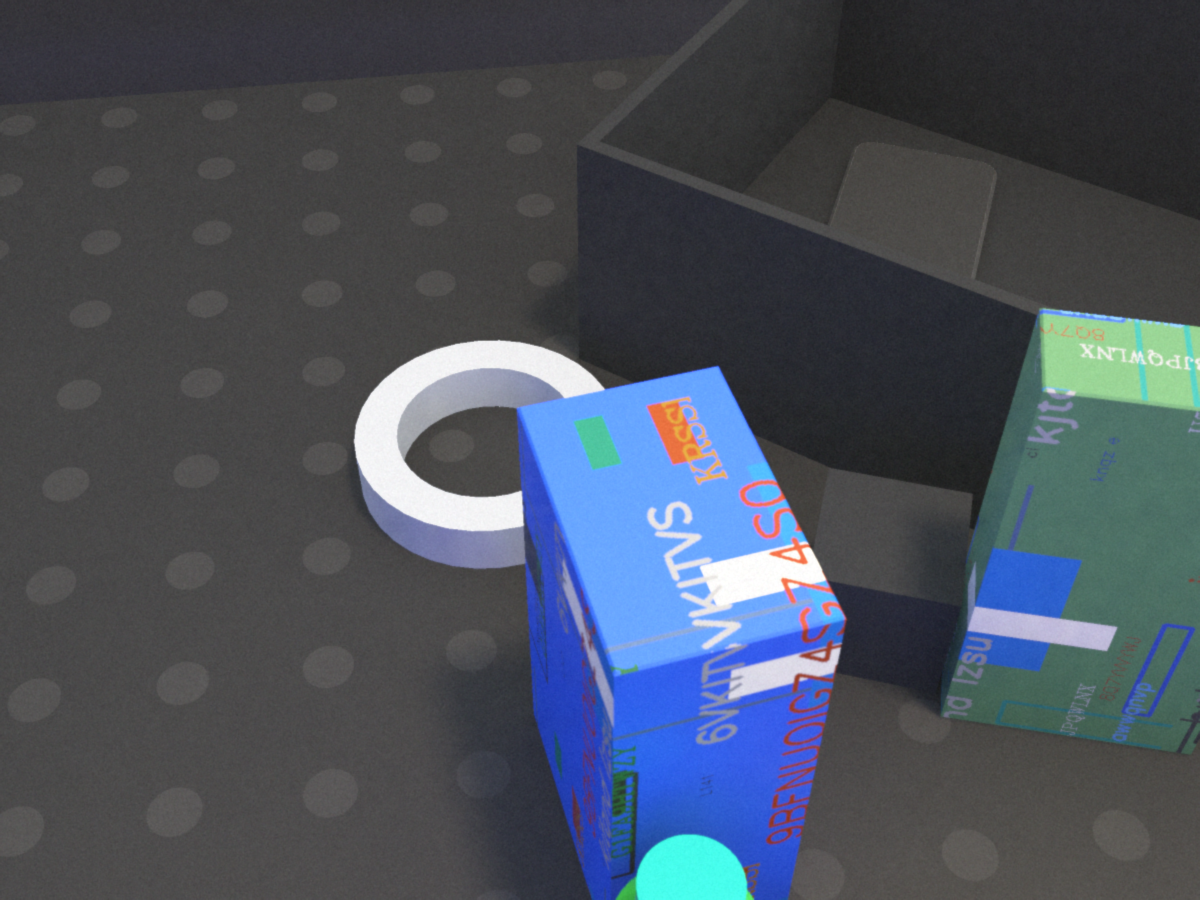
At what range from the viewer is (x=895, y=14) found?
770mm

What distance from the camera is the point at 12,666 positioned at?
1.853 feet

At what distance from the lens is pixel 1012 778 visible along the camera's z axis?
53.2 cm

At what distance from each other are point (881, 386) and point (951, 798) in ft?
0.538

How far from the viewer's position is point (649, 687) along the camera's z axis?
375 mm

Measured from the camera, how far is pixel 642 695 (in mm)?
376

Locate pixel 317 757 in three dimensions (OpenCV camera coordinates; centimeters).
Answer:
(-10.4, 11.3, 53.8)

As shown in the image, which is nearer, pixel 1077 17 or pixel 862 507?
pixel 862 507

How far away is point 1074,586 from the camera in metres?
0.483

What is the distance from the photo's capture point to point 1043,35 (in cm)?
73.3

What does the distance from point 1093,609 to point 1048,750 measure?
0.077 meters

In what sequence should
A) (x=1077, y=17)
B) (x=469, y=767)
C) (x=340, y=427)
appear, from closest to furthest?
(x=469, y=767), (x=340, y=427), (x=1077, y=17)

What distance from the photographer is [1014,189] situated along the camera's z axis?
2.519 ft

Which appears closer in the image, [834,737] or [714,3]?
[834,737]

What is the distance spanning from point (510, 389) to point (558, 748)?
201 millimetres

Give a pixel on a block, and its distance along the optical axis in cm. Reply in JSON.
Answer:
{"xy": [894, 574], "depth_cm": 52.7}

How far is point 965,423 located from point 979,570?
0.094 m

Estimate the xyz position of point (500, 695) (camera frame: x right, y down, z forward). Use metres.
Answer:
(-0.038, 0.093, 0.556)
